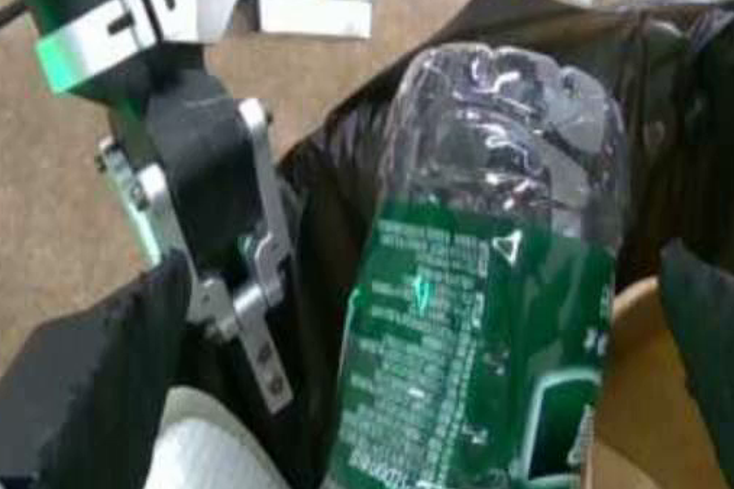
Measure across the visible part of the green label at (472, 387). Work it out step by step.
Real span ≈ 5.6 cm
Edge pixels: (344, 362), (591, 412)
Apparent span = √((591 − 344)² + (412 − 362)²) = 252 px
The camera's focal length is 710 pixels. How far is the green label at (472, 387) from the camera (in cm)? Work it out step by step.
Depth = focal length × real span ÷ apparent span = 710 × 5.6 ÷ 252 = 15.8 cm
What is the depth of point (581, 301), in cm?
14.7
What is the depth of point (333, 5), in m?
0.24
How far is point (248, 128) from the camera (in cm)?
20.7
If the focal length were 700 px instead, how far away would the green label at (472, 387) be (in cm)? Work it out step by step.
Depth = focal length × real span ÷ apparent span = 700 × 5.6 ÷ 252 = 15.6 cm
